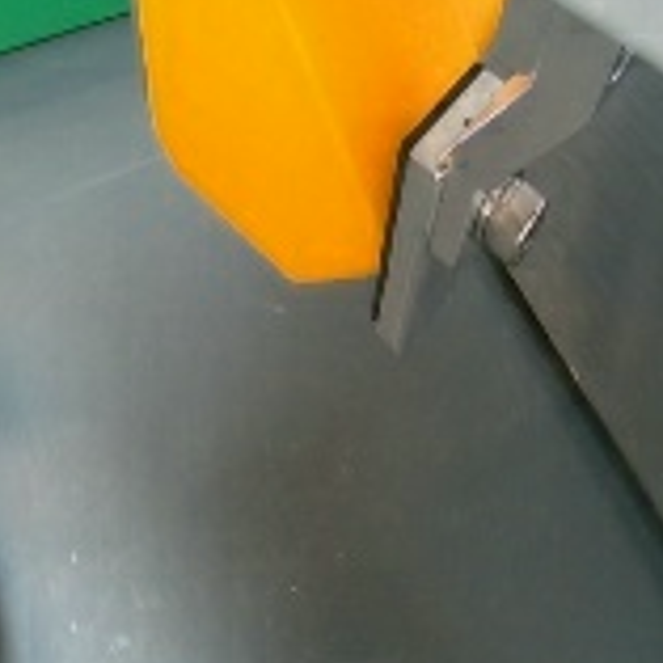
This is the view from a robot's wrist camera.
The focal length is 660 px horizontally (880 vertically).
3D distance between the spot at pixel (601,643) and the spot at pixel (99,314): 7.5 in
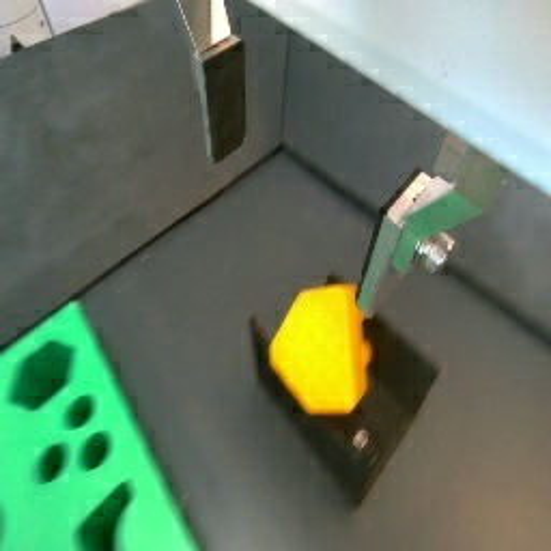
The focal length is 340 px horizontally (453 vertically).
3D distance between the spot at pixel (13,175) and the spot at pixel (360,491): 16.5 in
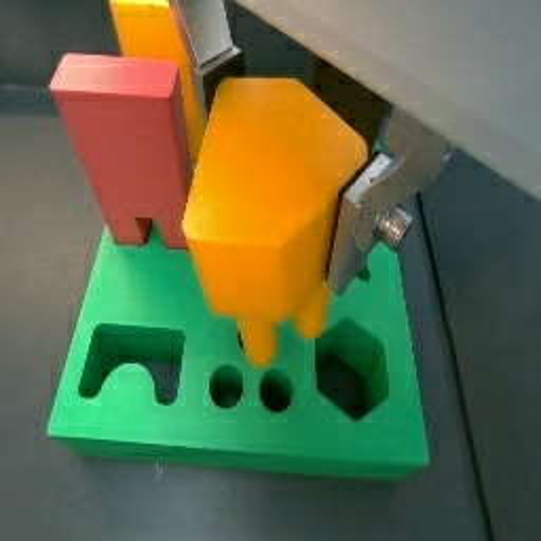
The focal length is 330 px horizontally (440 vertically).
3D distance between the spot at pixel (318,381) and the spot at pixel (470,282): 5.8 in
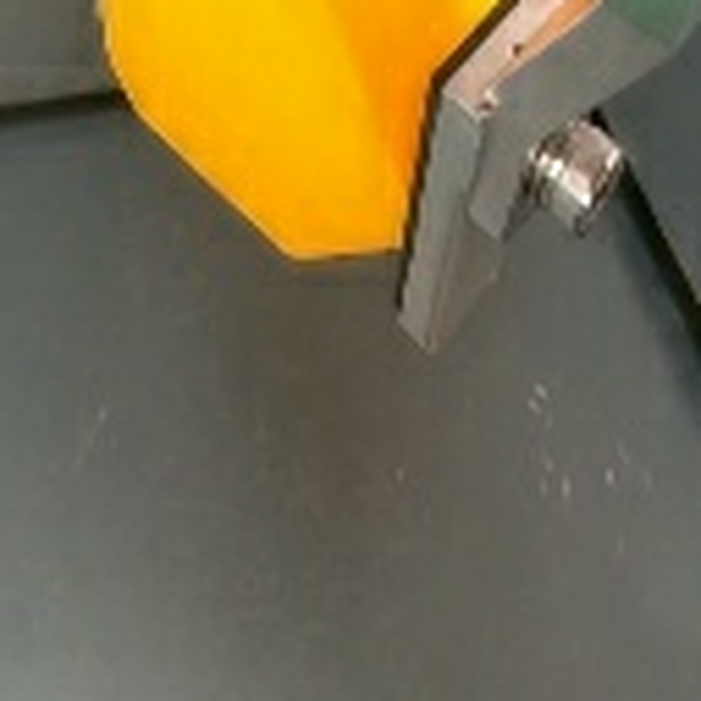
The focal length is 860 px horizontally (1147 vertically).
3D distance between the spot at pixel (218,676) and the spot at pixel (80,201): 4.8 in
